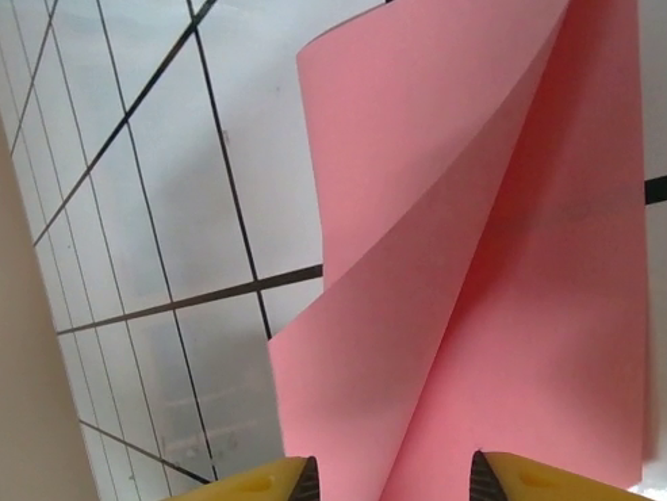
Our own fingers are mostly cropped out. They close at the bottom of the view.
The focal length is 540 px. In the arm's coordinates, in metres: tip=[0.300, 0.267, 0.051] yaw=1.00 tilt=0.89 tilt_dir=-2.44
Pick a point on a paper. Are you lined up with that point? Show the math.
Paper: at (475, 322)
Spot straight below the gripper: (528, 412)
Gap right in the image ≈ -0.015 m
Gap up in the image ≈ 0.018 m
Image right, in the arm's axes = (cos(yaw), sin(yaw)) = (cos(1.00), sin(1.00)) = (0.540, 0.841)
Image up, in the arm's axes = (-sin(yaw), cos(yaw)) = (-0.841, 0.540)
Move = gap right · image right + gap up · image up = -0.015 · (0.540, 0.841) + 0.018 · (-0.841, 0.540) = (-0.023, -0.003) m
New position = tip + move = (0.300, 0.267) + (-0.023, -0.003) = (0.277, 0.264) m
Length of the move = √((-0.023)² + (-0.003)²) = 0.023 m
Lined up (within 0.02 m)? 0.023 ≥ 0.02, so no
